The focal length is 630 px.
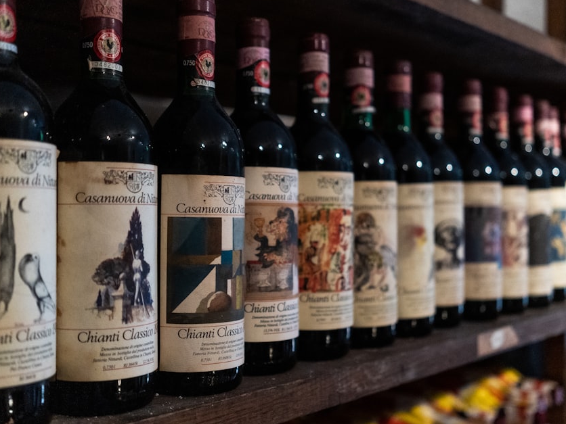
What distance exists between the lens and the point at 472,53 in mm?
1053

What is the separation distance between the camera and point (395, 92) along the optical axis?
38.6 inches

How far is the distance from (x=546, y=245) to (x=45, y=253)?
0.99 meters

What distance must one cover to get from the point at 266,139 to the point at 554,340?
44.1 inches

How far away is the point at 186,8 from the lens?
637 millimetres

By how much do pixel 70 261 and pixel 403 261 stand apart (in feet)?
1.73

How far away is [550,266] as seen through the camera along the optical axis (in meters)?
1.23

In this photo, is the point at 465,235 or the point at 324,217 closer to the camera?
the point at 324,217

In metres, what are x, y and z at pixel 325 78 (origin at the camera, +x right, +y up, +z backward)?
(0.06, 0.18, -0.83)

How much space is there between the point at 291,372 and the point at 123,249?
27cm

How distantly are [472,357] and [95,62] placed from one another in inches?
27.0

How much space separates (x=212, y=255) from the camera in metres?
0.63

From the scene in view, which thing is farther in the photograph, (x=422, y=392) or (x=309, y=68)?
(x=422, y=392)

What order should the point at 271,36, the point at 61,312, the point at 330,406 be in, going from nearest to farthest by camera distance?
the point at 61,312 → the point at 330,406 → the point at 271,36

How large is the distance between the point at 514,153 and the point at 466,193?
22 centimetres

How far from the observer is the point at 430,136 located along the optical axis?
1.05m

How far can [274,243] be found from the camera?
2.39 feet

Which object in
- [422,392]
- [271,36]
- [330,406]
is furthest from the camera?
[422,392]

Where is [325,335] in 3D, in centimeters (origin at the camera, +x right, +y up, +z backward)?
(5, -16, -80)

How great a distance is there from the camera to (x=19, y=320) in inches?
19.6

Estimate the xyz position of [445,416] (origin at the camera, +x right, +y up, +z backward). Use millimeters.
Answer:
(292, -369, -1126)

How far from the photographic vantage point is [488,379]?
1.36 m

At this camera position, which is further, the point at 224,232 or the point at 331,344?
the point at 331,344
